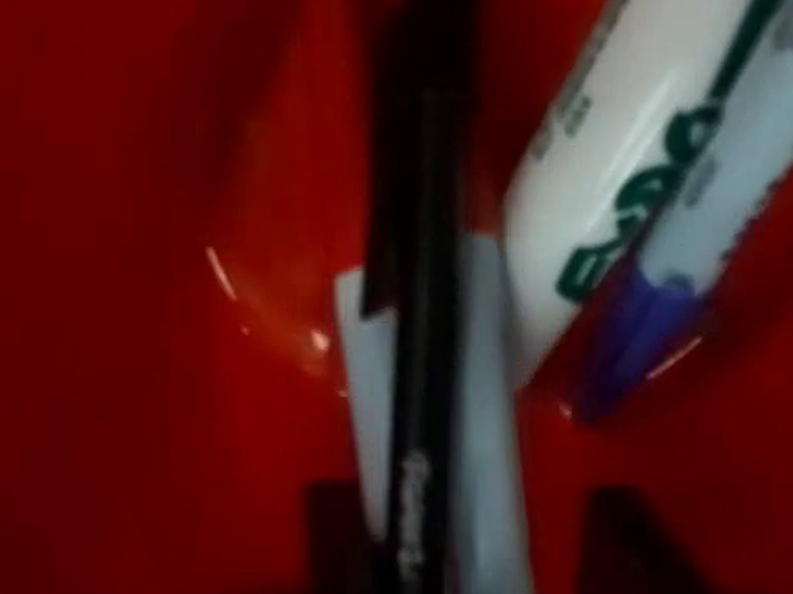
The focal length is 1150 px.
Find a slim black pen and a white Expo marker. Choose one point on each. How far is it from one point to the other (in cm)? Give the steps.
Slim black pen: pixel (425, 340), depth ≈ 13.8 cm
White Expo marker: pixel (601, 184), depth ≈ 13.4 cm
Offset in the image plane ≈ 2.7 cm
Depth offset = 13.8 - 13.4 = 0.4 cm
Straight-line distance = sqrt(offset in the image plane^2 + depth offset^2) = sqrt(2.7^2 + 0.4^2) = 2.7 cm
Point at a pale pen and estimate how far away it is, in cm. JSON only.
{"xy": [505, 590], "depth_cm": 13.8}
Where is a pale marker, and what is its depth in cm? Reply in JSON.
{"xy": [773, 107], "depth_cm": 11.7}
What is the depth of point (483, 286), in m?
0.144
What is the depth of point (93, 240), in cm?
14.3
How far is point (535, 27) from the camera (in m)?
0.163
